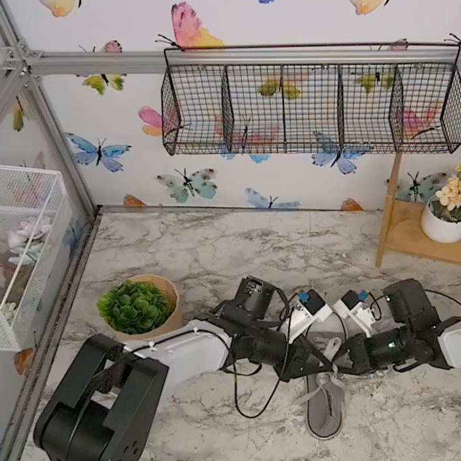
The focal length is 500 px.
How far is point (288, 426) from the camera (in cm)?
89.6
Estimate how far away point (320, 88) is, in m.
0.980
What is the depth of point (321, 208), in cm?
125.4
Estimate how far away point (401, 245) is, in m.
1.069
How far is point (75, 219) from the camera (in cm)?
122.6
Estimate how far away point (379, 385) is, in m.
0.946
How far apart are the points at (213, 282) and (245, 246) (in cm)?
12.1
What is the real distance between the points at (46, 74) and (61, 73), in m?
0.028
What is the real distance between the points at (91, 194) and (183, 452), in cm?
69.4
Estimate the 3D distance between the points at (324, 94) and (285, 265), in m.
0.379
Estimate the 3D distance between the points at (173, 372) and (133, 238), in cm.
68.2
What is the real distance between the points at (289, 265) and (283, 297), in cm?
33.4
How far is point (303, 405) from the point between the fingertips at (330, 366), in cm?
9.7
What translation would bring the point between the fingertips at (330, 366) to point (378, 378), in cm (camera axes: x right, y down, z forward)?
9.7, 4.1, 7.8
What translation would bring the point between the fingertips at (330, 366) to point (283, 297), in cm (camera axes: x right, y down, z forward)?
-8.1, -12.7, -7.5
